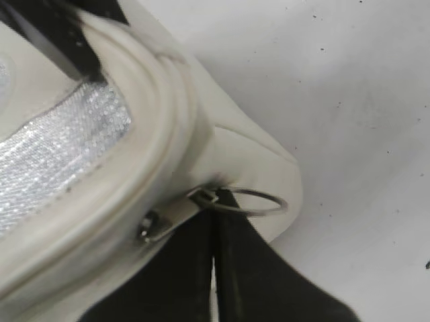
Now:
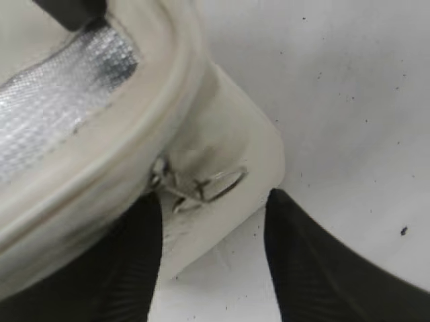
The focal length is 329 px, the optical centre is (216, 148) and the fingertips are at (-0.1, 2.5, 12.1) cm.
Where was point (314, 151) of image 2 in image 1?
[334, 180]
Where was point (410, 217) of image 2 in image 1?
out of view
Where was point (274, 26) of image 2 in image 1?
[292, 56]
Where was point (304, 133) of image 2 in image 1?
[323, 161]
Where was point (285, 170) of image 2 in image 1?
[304, 199]
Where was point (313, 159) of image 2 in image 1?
[333, 188]
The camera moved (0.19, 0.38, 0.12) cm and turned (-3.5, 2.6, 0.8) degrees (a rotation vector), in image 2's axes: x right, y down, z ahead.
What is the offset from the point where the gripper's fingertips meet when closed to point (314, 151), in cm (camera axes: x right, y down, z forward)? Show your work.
Same point in image 1: (334, 180)
Lens distortion: small
With the camera's turn undone = (334, 180) rotated by (3.5, -2.6, -0.8) degrees = (317, 158)
Parallax in y = 158 - 151 = 7 px, too small to triangulate
Depth ≈ 16.6 cm
Right of the camera = (x - centre x) · depth / focal length = (314 - 216) · 16.6 / 329 = 4.9 cm
Down from the camera = (y - centre y) · depth / focal length = (151 - 148) · 16.6 / 329 = 0.2 cm
From the fingertips = (right, down, depth) - fingertips = (4.9, 0.2, 16.6) - (-0.1, 2.5, 12.1) = (5.0, -2.3, 4.5) cm
Between the fingers? no
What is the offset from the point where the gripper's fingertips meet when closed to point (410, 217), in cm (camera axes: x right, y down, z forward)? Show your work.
Same point in image 1: out of view, so can't triangulate
Depth ≈ 14.6 cm
Right of the camera = (x - centre x) · depth / focal length = (410 - 216) · 14.6 / 329 = 8.6 cm
Down from the camera = (y - centre y) · depth / focal length = (217 - 148) · 14.6 / 329 = 3.1 cm
From the fingertips = (right, down, depth) - fingertips = (8.6, 3.1, 14.6) - (-0.1, 2.5, 12.1) = (8.7, 0.6, 2.5) cm
Between the fingers? no
